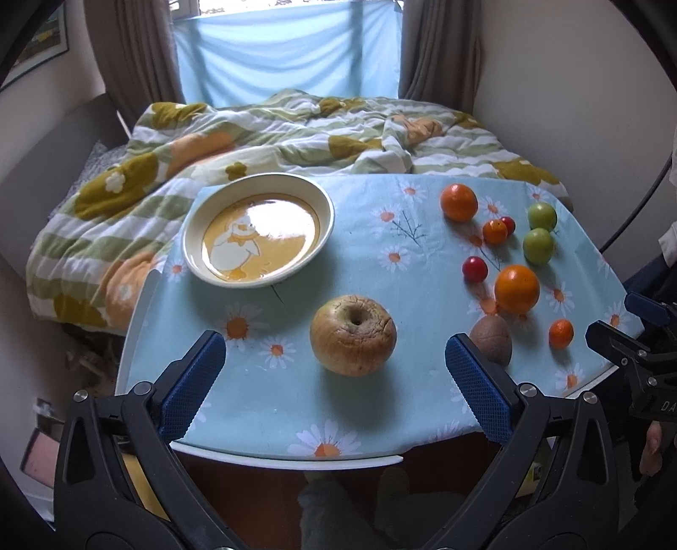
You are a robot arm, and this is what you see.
The wrinkled apple located at 353,334 width?
about 7.0 centimeters
What is the depth value of the kiwi located at 492,339?
about 20.7 centimeters
Please identify which of the plate located at 193,250 and the bench located at 271,406 is nearest the camera.
the bench
The wrinkled apple located at 353,334 is how far from the camera?
about 19.0 centimeters
